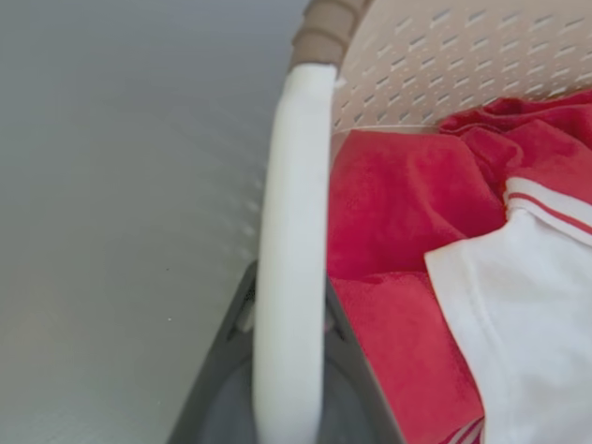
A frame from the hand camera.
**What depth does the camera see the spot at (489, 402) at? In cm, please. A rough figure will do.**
17 centimeters

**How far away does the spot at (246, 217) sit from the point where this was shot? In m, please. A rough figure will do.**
0.23 meters

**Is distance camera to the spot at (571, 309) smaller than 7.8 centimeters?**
no

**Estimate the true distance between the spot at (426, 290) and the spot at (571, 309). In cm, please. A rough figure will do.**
6 centimeters

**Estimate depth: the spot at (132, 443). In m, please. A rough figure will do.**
0.21 meters

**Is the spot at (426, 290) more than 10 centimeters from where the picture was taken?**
yes

